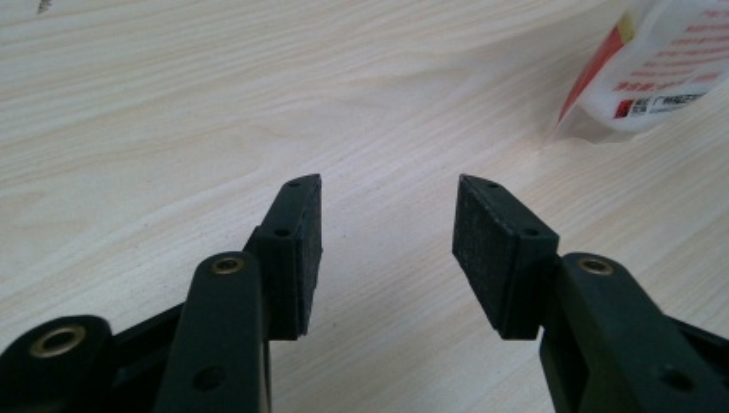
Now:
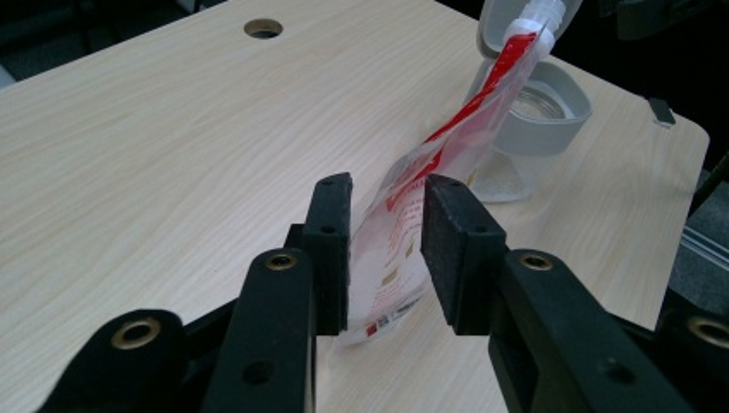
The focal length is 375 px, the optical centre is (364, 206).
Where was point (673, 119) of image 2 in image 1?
out of view
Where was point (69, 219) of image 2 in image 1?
out of view
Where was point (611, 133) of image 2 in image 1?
out of view
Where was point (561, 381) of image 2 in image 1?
on the gripper
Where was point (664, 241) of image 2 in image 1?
out of view
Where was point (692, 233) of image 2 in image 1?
out of view
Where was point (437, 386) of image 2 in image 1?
[685, 217]
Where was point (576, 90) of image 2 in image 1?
out of view
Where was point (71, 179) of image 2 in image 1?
out of view
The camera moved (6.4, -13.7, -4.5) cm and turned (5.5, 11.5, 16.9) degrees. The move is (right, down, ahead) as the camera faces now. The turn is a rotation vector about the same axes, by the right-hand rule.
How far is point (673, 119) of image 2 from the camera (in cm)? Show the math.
In image 1: out of view, so can't triangulate
Depth ≈ 45.5 cm
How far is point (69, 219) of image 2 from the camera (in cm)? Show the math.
In image 1: out of view, so can't triangulate
Depth ≈ 29.1 cm
